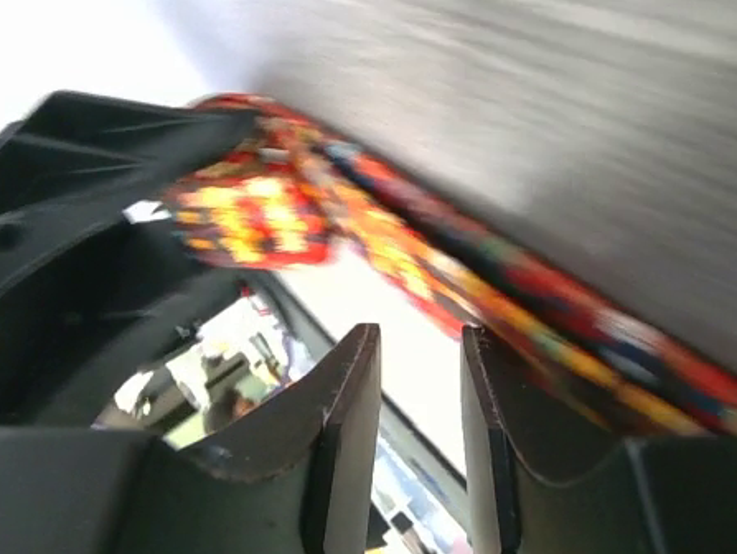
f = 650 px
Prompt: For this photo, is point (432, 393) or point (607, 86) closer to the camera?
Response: point (607, 86)

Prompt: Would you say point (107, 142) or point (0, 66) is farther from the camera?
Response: point (0, 66)

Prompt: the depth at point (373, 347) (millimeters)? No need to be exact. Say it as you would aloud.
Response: one hundred twenty-eight millimetres

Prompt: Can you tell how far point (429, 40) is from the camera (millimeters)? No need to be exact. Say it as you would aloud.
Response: one hundred eight millimetres

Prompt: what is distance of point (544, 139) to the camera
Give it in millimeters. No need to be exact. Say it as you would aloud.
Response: ninety-six millimetres

